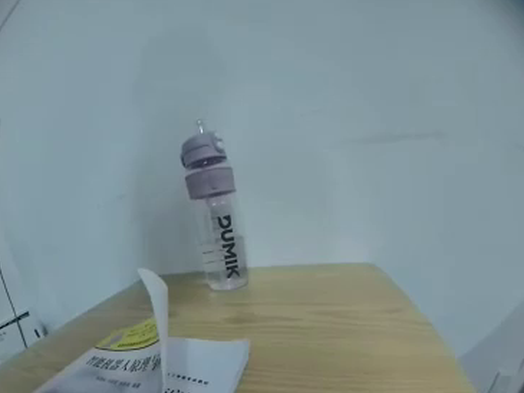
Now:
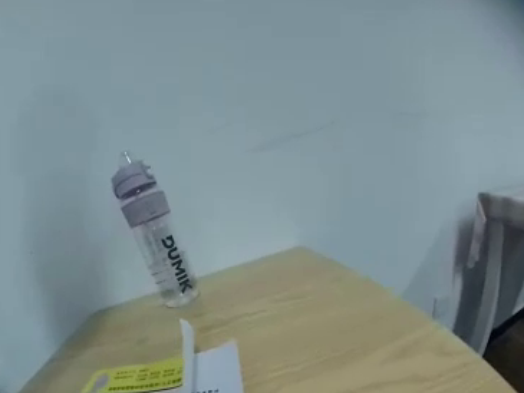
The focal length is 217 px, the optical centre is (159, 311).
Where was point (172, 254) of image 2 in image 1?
[226, 236]
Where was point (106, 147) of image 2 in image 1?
[186, 114]
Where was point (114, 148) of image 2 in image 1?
[193, 117]
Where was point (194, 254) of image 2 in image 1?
[255, 242]
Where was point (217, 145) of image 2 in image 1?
[303, 130]
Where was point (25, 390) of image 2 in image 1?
[60, 331]
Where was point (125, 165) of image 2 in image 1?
[197, 134]
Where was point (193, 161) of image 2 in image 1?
[273, 143]
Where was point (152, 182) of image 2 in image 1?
[222, 157]
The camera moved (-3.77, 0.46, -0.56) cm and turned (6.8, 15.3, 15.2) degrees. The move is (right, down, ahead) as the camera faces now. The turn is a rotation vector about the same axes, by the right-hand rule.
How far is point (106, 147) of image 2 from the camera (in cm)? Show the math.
In image 1: (186, 114)
Lens distortion: too large to triangulate
Estimated depth ≈ 43.7 cm
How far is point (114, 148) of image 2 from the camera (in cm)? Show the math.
In image 1: (193, 117)
Lens distortion: too large to triangulate
Estimated depth ≈ 43.6 cm
